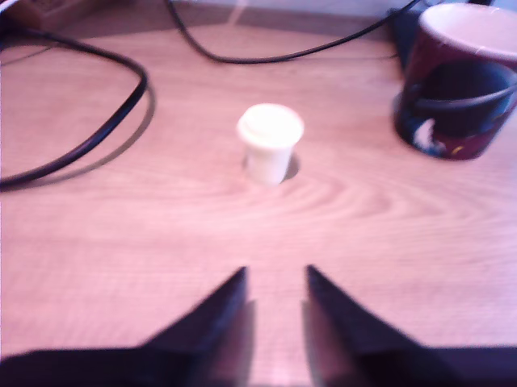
How wide should I open the fingers to get around the coffee capsule?
(A) 94 millimeters
(B) 32 millimeters
(C) 18 millimeters
(D) 54 millimeters
-> (B)
Determine the length of the coffee capsule.
(A) 94 millimeters
(B) 49 millimeters
-> (B)
From the table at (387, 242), how far is the coffee capsule at (270, 143)?
(A) 21 millimeters
(B) 86 millimeters
(C) 42 millimeters
(D) 174 millimeters
-> (B)
